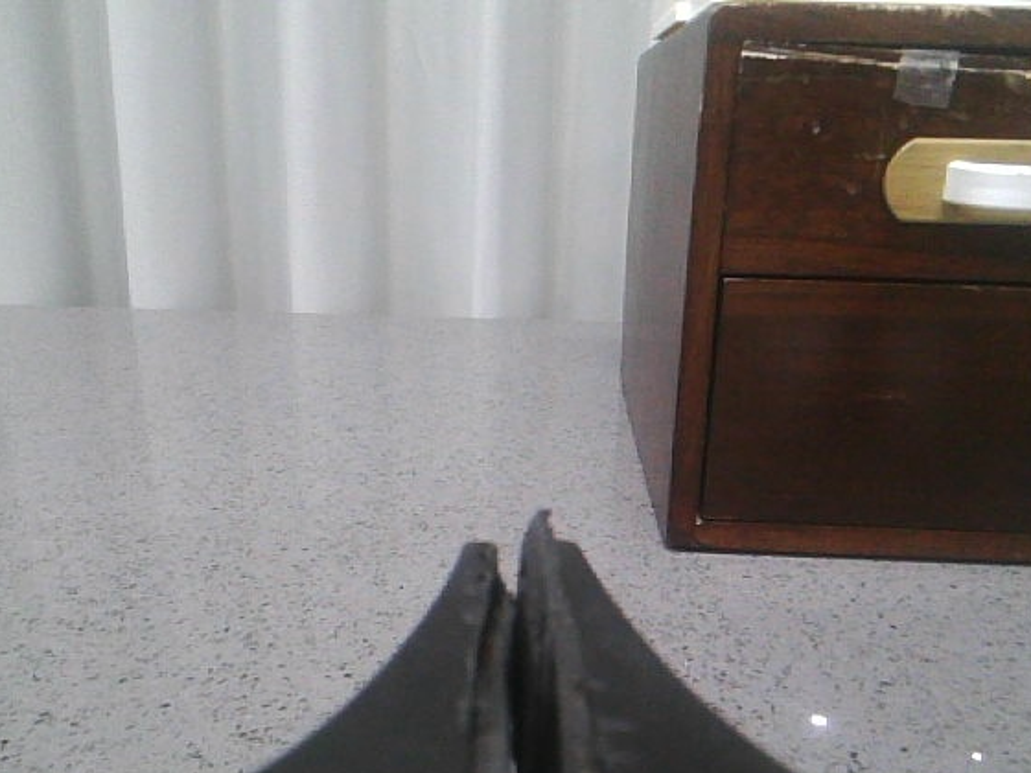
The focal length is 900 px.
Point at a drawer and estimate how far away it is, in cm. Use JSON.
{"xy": [884, 405], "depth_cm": 35.0}
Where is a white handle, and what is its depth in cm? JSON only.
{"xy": [974, 184], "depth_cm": 30.5}
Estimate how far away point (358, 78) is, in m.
0.727
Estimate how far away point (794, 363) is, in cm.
34.7
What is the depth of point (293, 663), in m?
0.293
